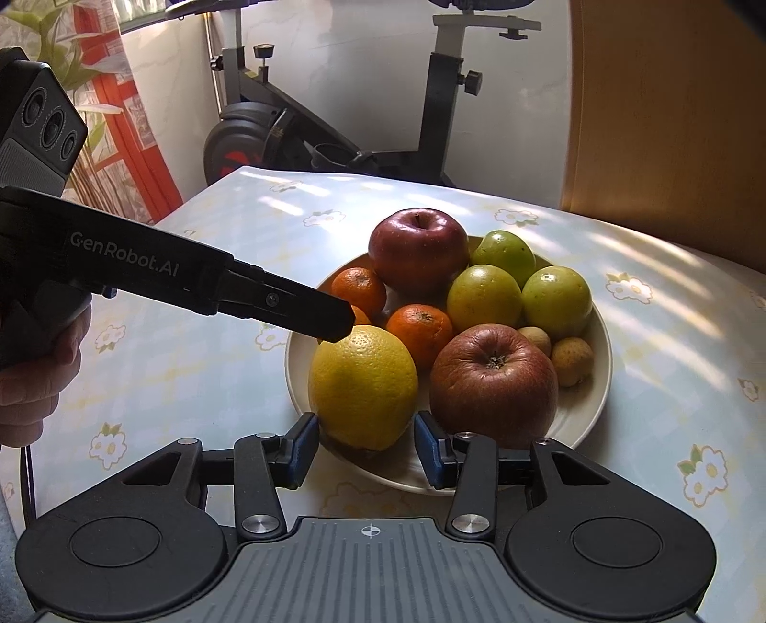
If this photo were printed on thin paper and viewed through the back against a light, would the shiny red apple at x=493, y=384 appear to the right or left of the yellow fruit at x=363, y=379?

left

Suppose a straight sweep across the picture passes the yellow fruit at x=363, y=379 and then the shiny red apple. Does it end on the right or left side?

right

